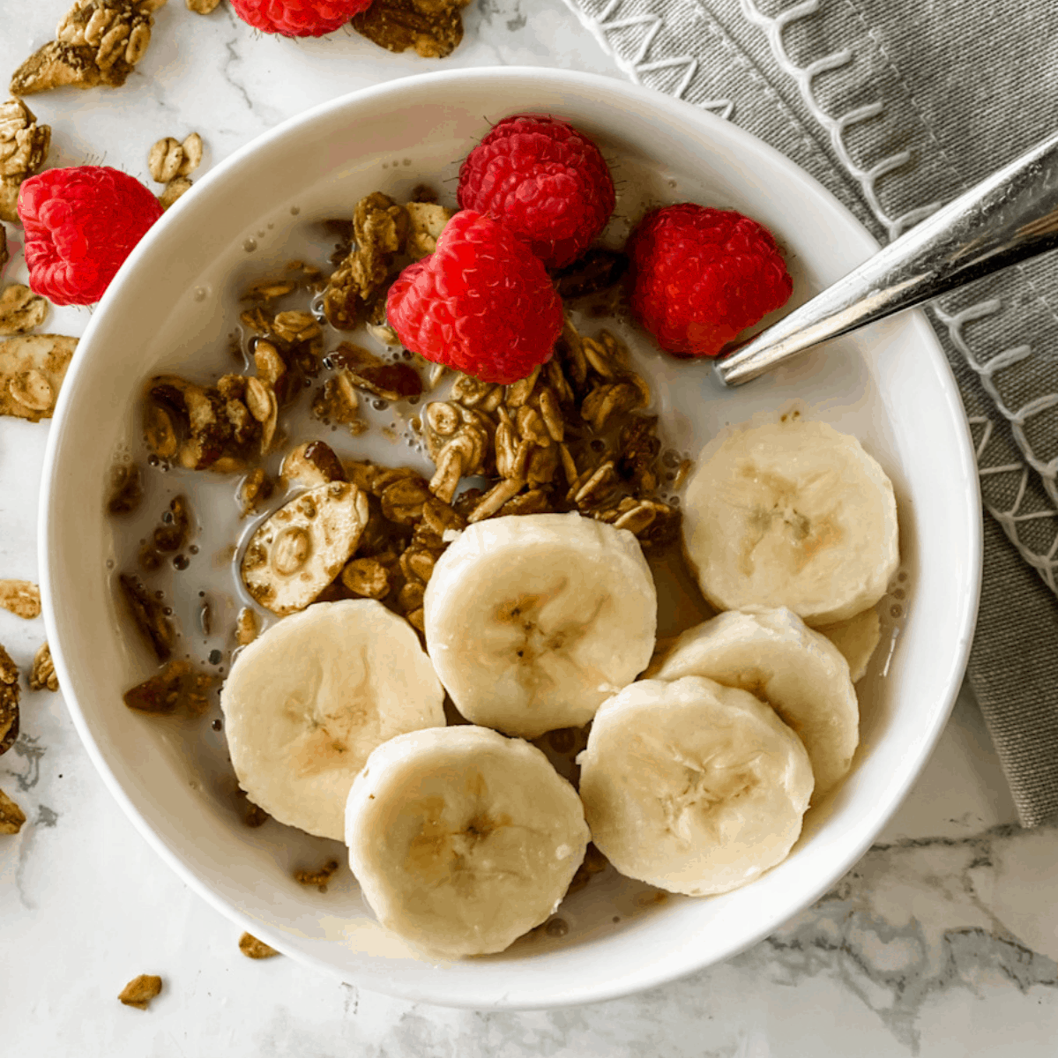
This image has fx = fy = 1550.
what is distance of the red raspberry at pixel (477,302) to the camera
It's about 21.1 cm away.
Length of the straight line joining the white ceramic bowl at pixel (835,386) and the bowl rim at pixel (609,91)?
Straight line: 5.5 cm.
Determine whether the round banana slice at pixel (464,839) is narrower than 6 cm. Write 1 for yes and 0 for no.
1
How about the white ceramic bowl at pixel (835,386), does it exceed 5.5 cm across? Write 1 for yes and 0 for no.
1
What's the bowl rim at pixel (609,91)'s width?
13.3 cm
What is the distance between the camera and the white ceramic bowl at pixel (835,386)?
Approximately 23.5 cm.
Find the true width of the red raspberry at pixel (477,302).
Roughly 2.3 cm.
